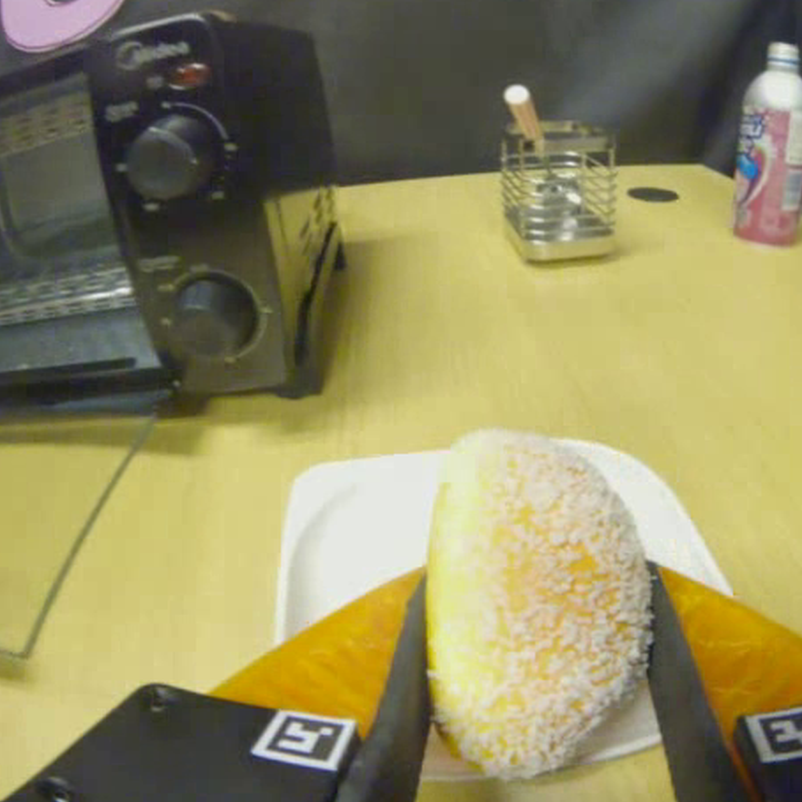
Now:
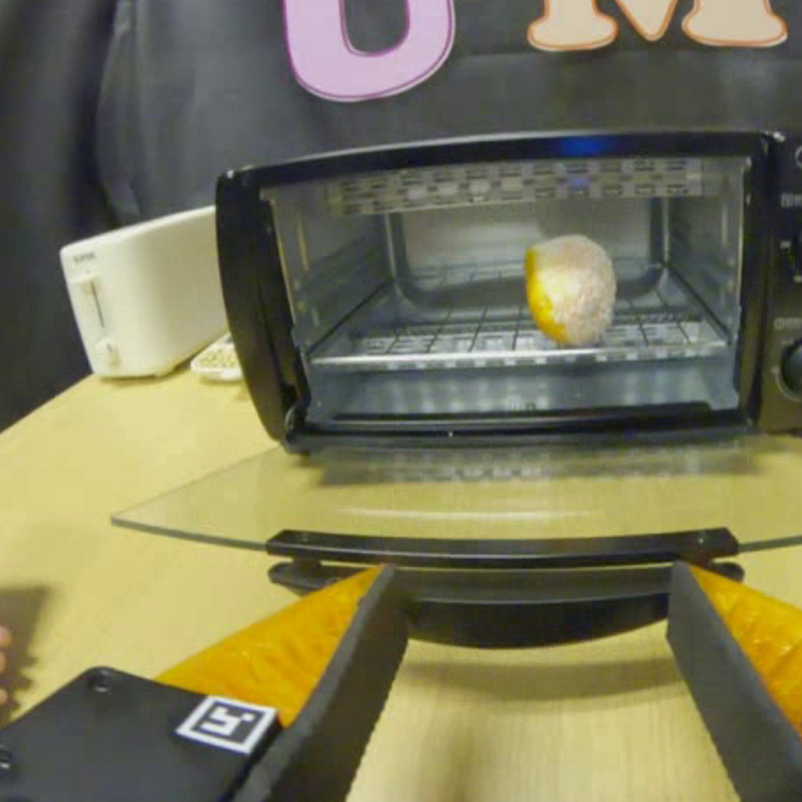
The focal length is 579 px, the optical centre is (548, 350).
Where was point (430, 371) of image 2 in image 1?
out of view
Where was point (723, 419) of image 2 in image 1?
[152, 379]
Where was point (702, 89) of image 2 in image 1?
out of view
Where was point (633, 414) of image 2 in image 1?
[65, 380]
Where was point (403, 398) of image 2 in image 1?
out of view
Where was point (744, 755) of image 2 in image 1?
on the gripper
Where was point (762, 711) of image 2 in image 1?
on the gripper
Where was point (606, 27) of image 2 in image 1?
out of view
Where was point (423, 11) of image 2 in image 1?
out of view
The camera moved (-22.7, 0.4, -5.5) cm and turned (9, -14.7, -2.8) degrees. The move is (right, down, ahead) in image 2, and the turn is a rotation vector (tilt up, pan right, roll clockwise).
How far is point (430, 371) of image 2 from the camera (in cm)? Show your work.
In image 1: out of view, so can't triangulate
Depth ≈ 38.5 cm
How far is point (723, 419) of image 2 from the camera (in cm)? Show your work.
In image 1: (152, 379)
Lens distortion: too large to triangulate
Depth ≈ 31.3 cm
